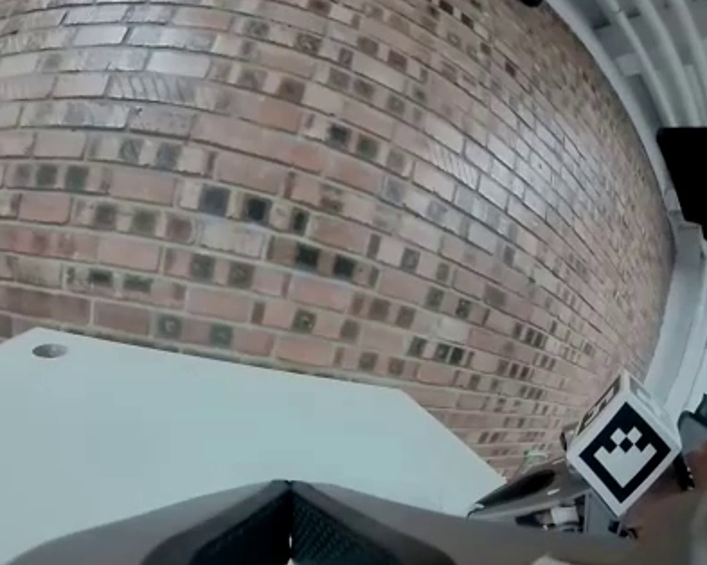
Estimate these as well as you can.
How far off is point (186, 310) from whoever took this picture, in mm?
That's 425 millimetres.

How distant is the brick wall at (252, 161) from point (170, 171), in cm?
Best guess: 14.5 centimetres.

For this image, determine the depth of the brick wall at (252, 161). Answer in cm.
45.8 centimetres, roughly.

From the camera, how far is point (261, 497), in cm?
Roughly 7.0 centimetres.

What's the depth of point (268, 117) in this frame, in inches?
The depth is 18.2 inches.

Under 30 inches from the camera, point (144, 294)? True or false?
True.

